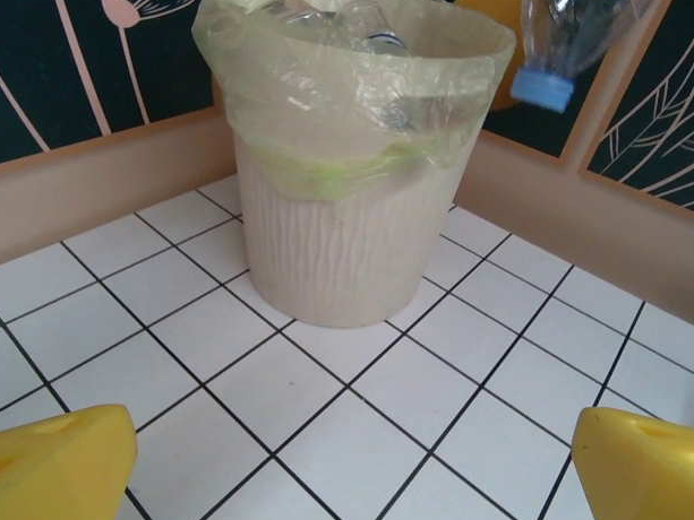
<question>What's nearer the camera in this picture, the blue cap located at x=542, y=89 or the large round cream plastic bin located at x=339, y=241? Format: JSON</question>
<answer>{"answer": "blue cap"}</answer>
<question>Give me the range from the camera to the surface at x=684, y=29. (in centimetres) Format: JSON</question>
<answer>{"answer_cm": 51.7}</answer>
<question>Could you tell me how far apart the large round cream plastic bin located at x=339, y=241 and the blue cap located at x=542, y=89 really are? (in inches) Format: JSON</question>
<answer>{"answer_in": 8.5}</answer>
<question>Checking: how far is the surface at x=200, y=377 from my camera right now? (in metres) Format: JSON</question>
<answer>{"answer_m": 0.437}</answer>
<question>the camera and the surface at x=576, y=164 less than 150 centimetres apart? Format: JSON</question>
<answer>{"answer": true}</answer>
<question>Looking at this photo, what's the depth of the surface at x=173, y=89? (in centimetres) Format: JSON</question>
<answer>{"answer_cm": 60.2}</answer>
